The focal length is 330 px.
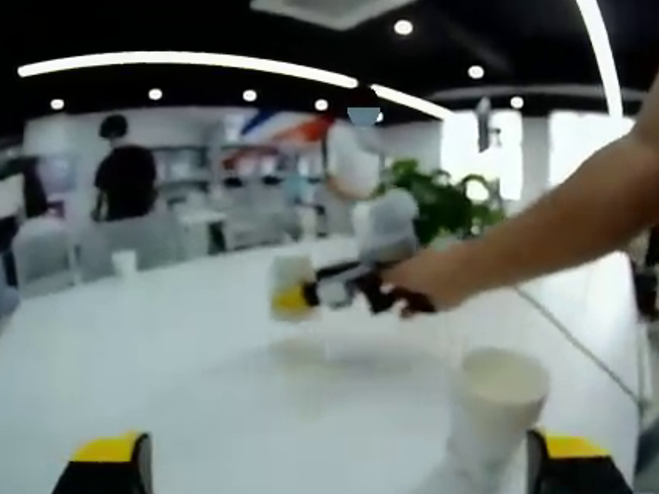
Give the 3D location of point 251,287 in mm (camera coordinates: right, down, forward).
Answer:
(-183, 93, 765)

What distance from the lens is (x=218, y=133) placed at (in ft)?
16.835

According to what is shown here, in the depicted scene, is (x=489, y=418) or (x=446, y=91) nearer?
(x=489, y=418)

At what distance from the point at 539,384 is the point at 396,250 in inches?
8.41

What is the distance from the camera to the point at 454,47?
3.469m

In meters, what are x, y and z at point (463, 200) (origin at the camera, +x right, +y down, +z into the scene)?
(0.336, -0.126, 0.790)

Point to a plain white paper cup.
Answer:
(496,409)

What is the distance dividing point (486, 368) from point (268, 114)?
616.5 centimetres

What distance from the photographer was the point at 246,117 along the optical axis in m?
5.430

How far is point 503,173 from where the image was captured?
17.089 feet

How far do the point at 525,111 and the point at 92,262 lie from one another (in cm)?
619.2

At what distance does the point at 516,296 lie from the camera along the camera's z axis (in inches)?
26.46

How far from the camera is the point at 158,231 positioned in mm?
1197

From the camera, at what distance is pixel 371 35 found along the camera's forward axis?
339.3 cm

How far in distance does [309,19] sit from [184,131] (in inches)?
125.30

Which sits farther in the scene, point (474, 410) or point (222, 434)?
point (222, 434)

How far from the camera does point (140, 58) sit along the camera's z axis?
2.660 meters

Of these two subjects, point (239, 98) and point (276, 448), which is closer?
point (276, 448)
